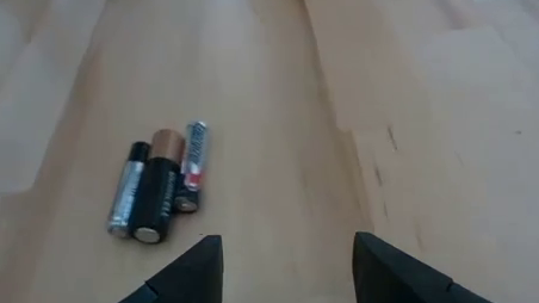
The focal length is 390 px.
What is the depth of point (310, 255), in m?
0.13
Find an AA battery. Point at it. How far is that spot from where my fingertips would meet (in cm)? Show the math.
Where the fingertips would meet: at (282, 250), depth ≈ 10.9 cm
AA battery: at (154, 199), depth ≈ 14.5 cm
Forward = object depth − fingertip depth = 14.5 − 10.9 = 3.6 cm
Right of the fingertips ≈ -4.4 cm
Down from the fingertips ≈ -1.3 cm
Distance = √(forward² + right² + down²) = √(3.6² + (-4.4)² + (-1.3)²) = 5.8 cm
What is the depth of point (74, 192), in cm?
16.7
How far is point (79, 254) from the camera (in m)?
0.15
